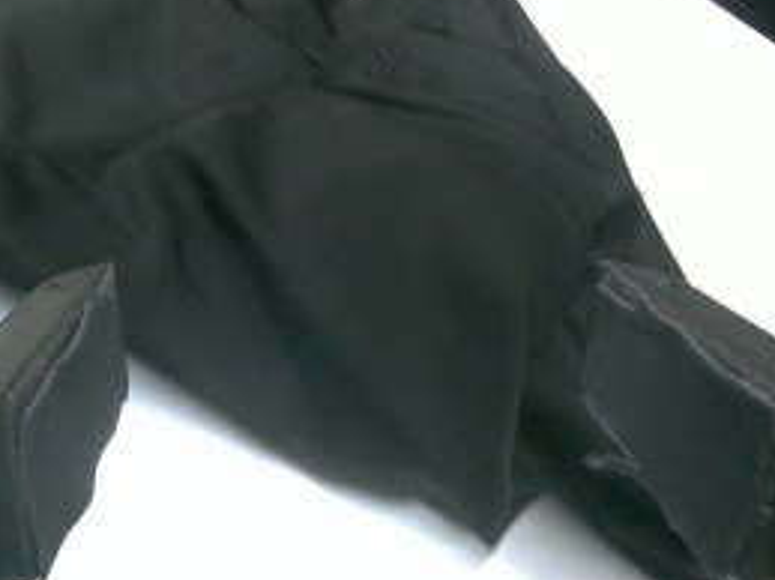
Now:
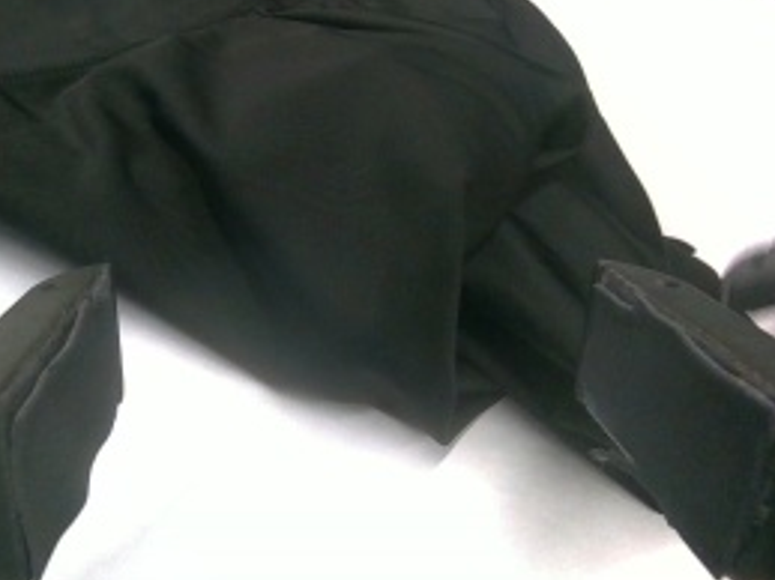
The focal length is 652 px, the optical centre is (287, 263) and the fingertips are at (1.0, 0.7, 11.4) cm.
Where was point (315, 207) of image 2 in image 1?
[367, 300]
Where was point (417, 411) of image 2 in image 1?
[464, 508]
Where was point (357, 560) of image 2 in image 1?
out of view
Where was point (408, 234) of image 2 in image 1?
[461, 334]
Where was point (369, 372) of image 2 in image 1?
[417, 466]
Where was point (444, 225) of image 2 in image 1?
[498, 327]
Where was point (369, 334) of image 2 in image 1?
[418, 428]
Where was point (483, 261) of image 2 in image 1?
[541, 370]
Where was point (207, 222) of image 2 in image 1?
[259, 311]
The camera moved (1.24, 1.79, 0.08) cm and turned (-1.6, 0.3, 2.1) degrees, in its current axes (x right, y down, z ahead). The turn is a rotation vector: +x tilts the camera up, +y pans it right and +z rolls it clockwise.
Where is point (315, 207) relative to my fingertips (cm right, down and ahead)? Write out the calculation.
Match in image 1: (367, 300)
Lens distortion: small
Corrected for the turn = (367, 300) rotated by (1.6, -0.3, -2.1) degrees = (364, 279)
Parallax in y = 279 - 207 = 72 px
Pixels from centre = 279 - 263 = 16 px
Depth = (focal length * move down - pixels from centre * move ahead) / parallax = (652 * 1.79 - 16 * 0.08) / 72 = (1167.08 - 1.28) / 72 = 1165.8 / 72 = 16.2 cm
Right of the camera = (x - centre x) * depth / focal length = (315 - 287) * 16.2 / 652 = 0.7 cm
Down from the camera = (y - centre y) * depth / focal length = (207 - 263) * 16.2 / 652 = -1.4 cm
Offset = (right, down, depth) - fingertips = (0.7, -1.4, 16.2) - (1.0, 0.7, 11.4) = (-0.3, -2.1, 4.8) cm
Is that point where the fingertips would close? no
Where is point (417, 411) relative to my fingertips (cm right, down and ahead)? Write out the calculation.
Match in image 1: (464, 508)
Lens distortion: small
Corrected for the turn = (464, 508) rotated by (1.6, -0.3, -2.1) degrees = (467, 481)
Parallax in y = 481 - 411 = 70 px
Pixels from centre = 481 - 263 = 218 px
Depth = (focal length * move down - pixels from centre * move ahead) / parallax = (652 * 1.79 - 218 * 0.08) / 70 = (1167.08 - 17.44) / 70 = 1149.64 / 70 = 16.4 cm
Right of the camera = (x - centre x) * depth / focal length = (417 - 287) * 16.4 / 652 = 3.3 cm
Down from the camera = (y - centre y) * depth / focal length = (411 - 263) * 16.4 / 652 = 3.7 cm
Offset = (right, down, depth) - fingertips = (3.3, 3.7, 16.4) - (1.0, 0.7, 11.4) = (2.3, 3.0, 5.0) cm
Is that point where the fingertips would close? no
